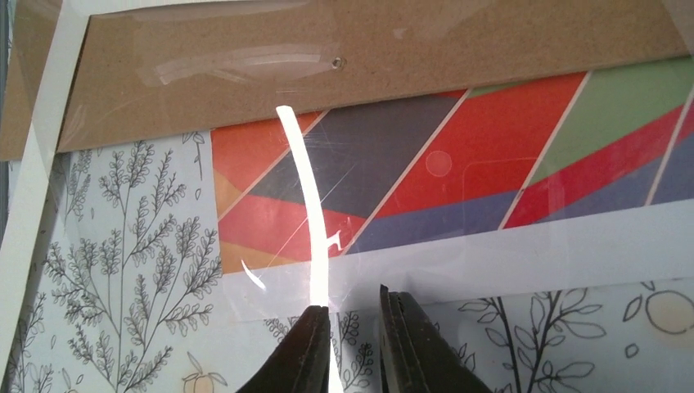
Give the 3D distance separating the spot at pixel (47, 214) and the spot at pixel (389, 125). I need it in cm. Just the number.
16.8
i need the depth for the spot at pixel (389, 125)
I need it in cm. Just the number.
10.4
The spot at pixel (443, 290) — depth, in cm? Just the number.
9.3
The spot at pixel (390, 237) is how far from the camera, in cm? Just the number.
10.0
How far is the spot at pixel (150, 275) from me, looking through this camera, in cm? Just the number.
13.4
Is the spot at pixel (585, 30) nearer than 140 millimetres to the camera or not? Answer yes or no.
yes
